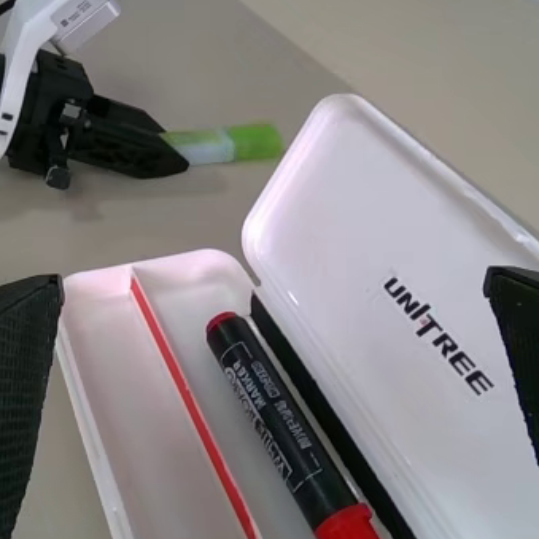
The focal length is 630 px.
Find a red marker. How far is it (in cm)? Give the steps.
Position in the image: (339, 520)
Opposite edges: (286, 483), (330, 457)
Span in pixels = √((330 − 286)² + (483 − 457)²) = 51 px
Actual span ≈ 1.8 cm
Distance from the camera = focal length × actual span / span in pixels = 630 × 1.8 / 51 = 22.2 cm
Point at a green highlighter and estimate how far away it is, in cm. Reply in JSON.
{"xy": [255, 140], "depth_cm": 40.6}
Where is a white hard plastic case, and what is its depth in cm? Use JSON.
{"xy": [371, 244], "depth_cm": 23.9}
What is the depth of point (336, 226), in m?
0.252
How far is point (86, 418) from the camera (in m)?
0.228
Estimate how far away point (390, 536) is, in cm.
21.9
